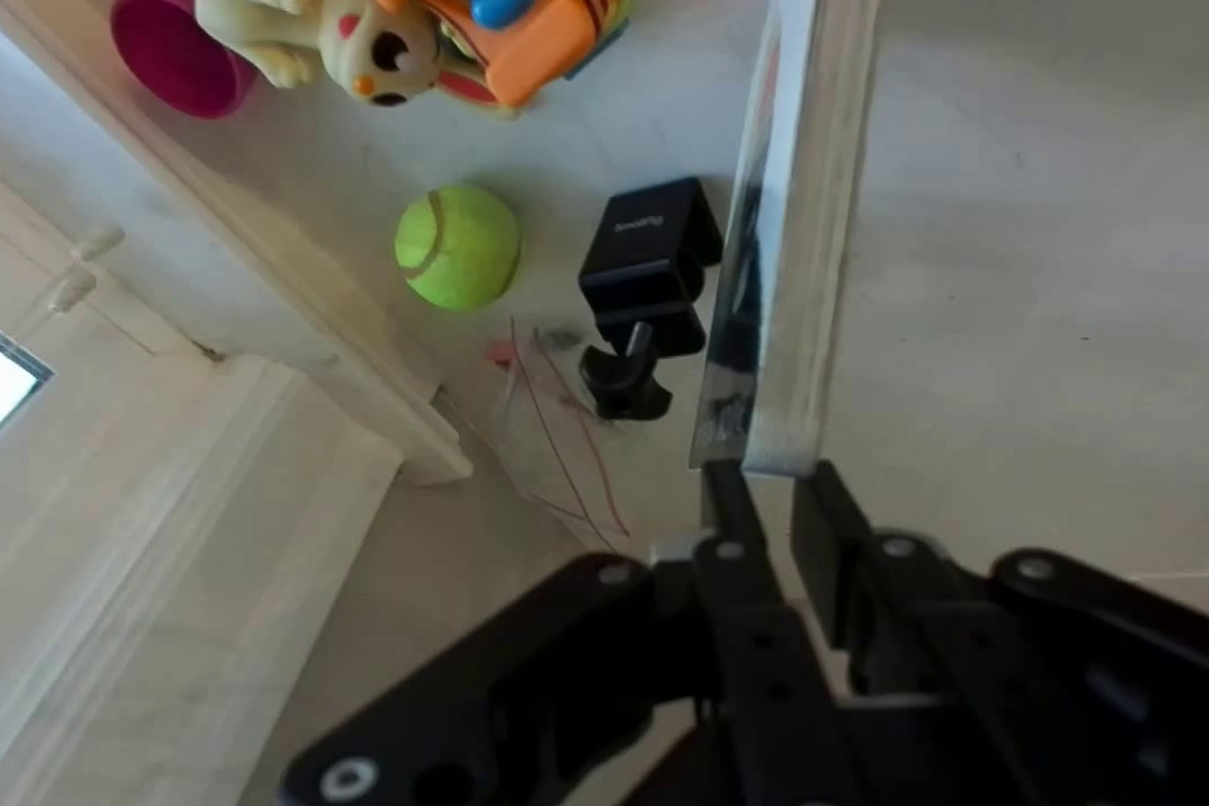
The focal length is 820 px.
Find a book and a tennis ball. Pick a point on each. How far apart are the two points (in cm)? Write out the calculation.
Book: at (799, 246), depth ≈ 14.9 cm
Tennis ball: at (458, 246), depth ≈ 40.5 cm
Gap across the image ≈ 12.5 cm
Depth gap = 40.5 − 14.9 = 25.6 cm
Straight-line distance = √(gap across the image² + depth gap²) = √(12.5² + 25.6²) = 28.5 cm
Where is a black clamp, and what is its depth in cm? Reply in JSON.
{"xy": [648, 269], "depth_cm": 36.7}
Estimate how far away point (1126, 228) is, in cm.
37.2
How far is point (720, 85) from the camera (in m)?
0.363
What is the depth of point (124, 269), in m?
0.435
